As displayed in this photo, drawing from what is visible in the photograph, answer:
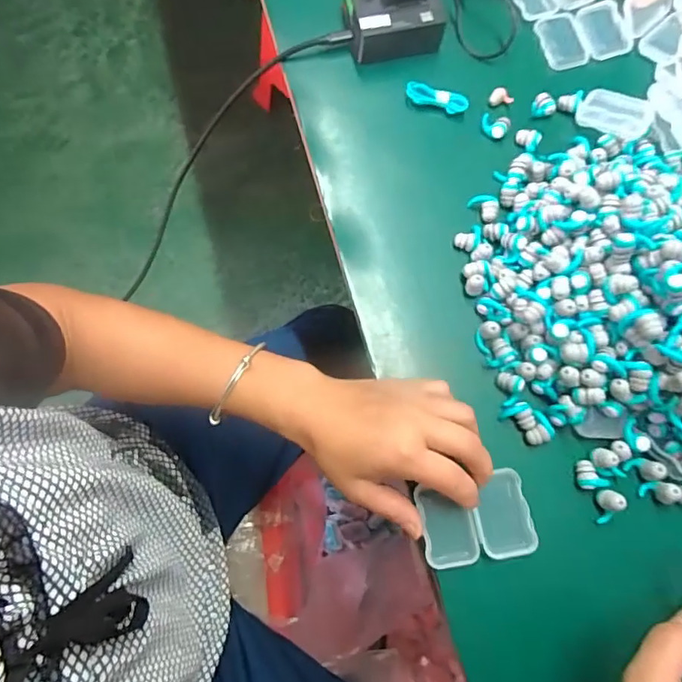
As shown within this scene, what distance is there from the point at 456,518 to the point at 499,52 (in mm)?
399

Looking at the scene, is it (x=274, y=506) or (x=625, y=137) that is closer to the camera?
(x=625, y=137)

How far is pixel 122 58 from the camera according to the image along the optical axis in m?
1.32

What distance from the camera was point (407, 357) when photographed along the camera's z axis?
39.6cm

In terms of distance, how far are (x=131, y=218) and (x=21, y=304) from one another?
0.94 meters

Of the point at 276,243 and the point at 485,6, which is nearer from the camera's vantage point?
the point at 485,6

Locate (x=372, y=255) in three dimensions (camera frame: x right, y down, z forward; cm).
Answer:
(2.4, -6.9, 41.1)

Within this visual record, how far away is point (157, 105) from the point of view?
4.146 ft

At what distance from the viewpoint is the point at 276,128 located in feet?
4.14

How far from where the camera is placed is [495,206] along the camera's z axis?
41.4 cm

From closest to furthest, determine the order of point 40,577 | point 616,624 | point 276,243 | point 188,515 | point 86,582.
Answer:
point 40,577
point 86,582
point 616,624
point 188,515
point 276,243

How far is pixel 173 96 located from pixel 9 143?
427 millimetres

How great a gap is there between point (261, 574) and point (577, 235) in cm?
45.5

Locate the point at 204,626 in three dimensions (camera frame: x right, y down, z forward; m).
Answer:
(-0.110, 0.227, 0.401)

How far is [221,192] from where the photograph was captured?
1.22m

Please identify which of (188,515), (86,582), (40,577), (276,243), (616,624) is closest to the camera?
(40,577)

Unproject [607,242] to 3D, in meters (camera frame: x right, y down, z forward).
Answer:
(0.186, -0.069, 0.366)

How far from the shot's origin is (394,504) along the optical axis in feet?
1.12

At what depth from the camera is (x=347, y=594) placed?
774mm

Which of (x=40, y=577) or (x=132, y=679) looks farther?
(x=132, y=679)

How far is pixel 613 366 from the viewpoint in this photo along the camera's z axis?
35.3cm

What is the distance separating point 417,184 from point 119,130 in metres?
1.07

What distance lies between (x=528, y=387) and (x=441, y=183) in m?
0.19
